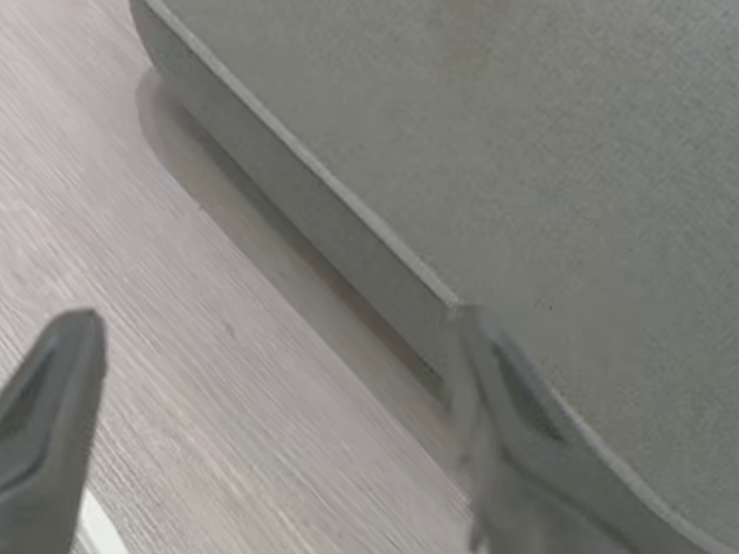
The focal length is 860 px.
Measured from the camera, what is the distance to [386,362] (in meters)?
0.598

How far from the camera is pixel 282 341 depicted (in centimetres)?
57.1

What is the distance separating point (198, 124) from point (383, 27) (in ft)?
0.859

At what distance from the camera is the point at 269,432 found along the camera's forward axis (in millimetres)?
524

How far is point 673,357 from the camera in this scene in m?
0.416

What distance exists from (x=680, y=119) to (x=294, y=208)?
0.264m

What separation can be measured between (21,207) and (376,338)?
258mm

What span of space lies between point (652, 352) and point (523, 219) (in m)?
0.088

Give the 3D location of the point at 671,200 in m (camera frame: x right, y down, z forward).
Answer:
(0.133, -0.035, 0.388)

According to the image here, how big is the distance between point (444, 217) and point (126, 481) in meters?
0.227

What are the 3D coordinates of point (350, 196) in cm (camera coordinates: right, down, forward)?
(-1.3, -4.8, 50.0)

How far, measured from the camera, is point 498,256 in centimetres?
45.6

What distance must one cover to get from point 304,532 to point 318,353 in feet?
0.409

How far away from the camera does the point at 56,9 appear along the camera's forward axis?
26.60 inches

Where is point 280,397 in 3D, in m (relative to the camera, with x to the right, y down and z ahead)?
(-0.058, 0.076, 0.543)

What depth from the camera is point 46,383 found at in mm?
94

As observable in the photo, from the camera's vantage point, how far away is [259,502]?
495 mm

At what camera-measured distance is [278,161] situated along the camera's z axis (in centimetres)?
53.6

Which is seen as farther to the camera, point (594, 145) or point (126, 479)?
point (126, 479)
